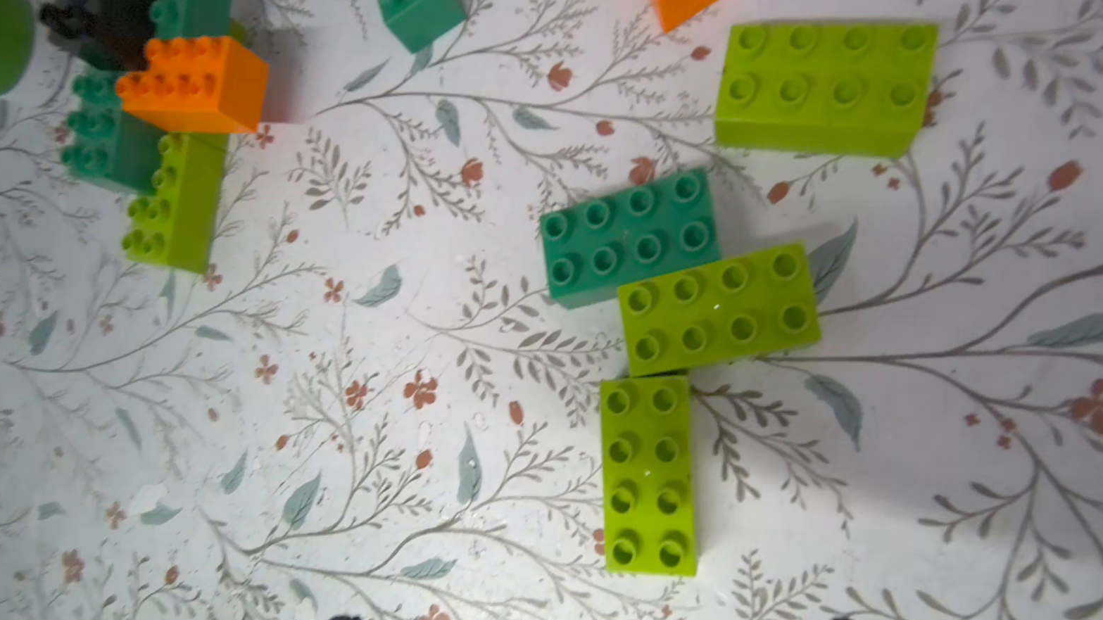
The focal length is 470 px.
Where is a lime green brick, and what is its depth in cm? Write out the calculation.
Pixel: (821, 87)
Opposite edges: (722, 80), (928, 91)
Size in the image = sqrt((928 - 722)^2 + (91 - 80)^2) = 206 px
Real size ≈ 6.3 cm
Distance = focal length * real size / size in the image = 470 * 6.3 / 206 = 14.4 cm
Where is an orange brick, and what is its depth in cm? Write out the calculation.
Pixel: (197, 91)
Opposite edges: (117, 83), (265, 85)
Size in the image = sqrt((265 - 117)^2 + (85 - 83)^2) = 148 px
Real size ≈ 7.2 cm
Distance = focal length * real size / size in the image = 470 * 7.2 / 148 = 22.9 cm
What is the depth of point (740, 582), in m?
0.173
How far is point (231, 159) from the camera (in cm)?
25.9
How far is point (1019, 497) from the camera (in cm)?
15.1
